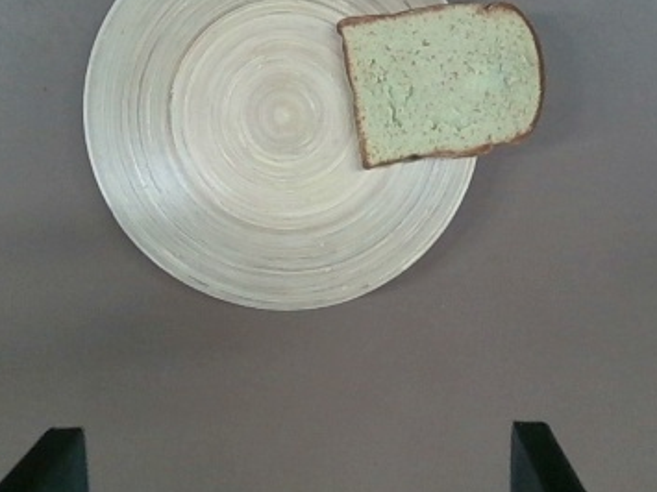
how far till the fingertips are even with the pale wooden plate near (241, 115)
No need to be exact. Something like 42 centimeters.
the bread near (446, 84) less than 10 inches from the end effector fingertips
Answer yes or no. No
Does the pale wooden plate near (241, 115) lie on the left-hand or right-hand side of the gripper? I'd say left.
